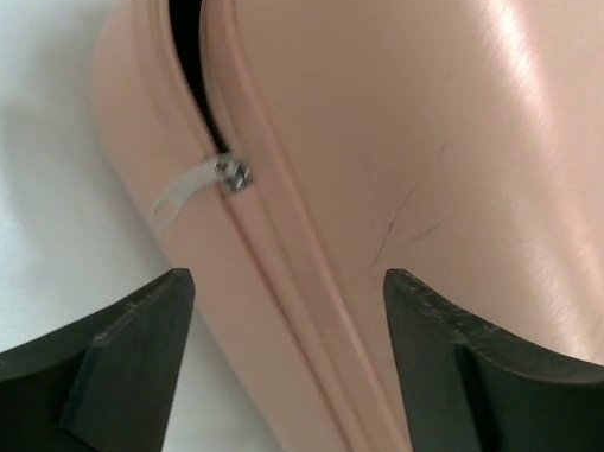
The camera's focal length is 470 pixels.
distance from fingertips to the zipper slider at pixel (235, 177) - 5.9cm
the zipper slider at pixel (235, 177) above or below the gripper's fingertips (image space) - above
